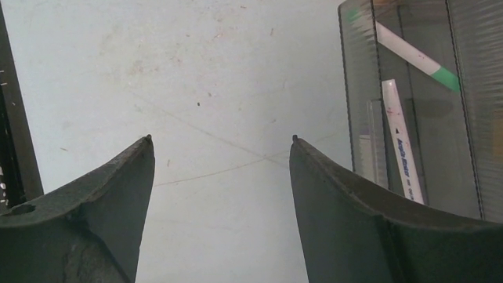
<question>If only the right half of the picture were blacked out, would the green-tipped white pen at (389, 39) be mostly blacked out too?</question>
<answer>yes</answer>
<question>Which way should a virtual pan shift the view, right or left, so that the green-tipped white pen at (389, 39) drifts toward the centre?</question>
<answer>right</answer>
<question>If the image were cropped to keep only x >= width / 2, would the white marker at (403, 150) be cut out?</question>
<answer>no</answer>
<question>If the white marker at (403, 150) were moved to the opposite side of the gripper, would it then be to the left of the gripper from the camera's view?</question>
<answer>yes</answer>
